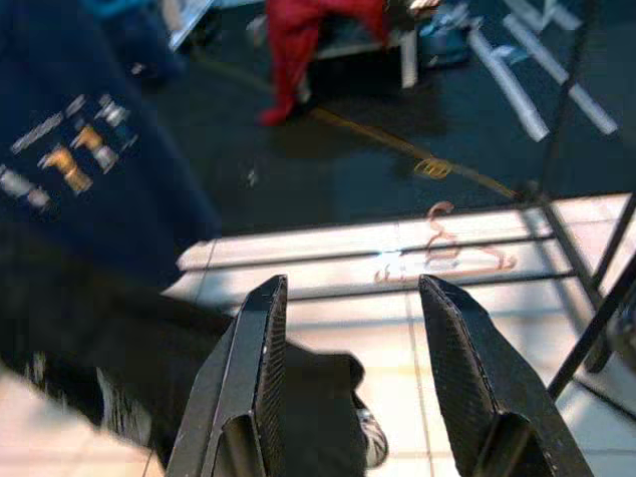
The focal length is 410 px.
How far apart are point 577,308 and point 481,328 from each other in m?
0.941

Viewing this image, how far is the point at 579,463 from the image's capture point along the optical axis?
0.216ft

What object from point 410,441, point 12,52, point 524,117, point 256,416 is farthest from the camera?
point 524,117

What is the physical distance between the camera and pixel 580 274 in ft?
2.554

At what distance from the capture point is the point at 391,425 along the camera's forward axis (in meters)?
0.768

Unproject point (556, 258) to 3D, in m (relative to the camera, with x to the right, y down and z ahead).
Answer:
(0.554, 0.045, 0.953)

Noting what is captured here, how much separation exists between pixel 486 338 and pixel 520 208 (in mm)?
1092

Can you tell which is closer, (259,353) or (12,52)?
(259,353)

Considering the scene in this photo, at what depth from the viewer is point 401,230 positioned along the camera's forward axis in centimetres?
109.0

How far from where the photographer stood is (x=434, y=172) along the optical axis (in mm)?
1230

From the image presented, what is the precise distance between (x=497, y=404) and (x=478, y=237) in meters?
1.028

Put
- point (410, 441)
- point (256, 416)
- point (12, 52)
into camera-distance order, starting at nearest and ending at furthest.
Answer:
1. point (256, 416)
2. point (12, 52)
3. point (410, 441)

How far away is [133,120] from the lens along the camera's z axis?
2.011ft

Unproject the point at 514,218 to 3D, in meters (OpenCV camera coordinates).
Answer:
(0.504, -0.051, 1.055)

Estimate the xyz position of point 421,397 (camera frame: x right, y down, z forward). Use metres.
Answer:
(0.199, 0.306, 0.793)

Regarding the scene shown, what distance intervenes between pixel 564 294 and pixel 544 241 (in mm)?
122

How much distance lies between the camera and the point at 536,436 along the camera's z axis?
0.066 m

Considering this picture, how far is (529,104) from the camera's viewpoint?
1.379 m

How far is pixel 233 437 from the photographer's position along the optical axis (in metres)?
0.068

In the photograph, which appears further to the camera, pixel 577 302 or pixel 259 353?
pixel 577 302

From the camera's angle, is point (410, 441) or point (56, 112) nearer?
point (56, 112)

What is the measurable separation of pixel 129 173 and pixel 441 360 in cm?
67.0

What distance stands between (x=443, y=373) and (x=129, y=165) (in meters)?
0.664
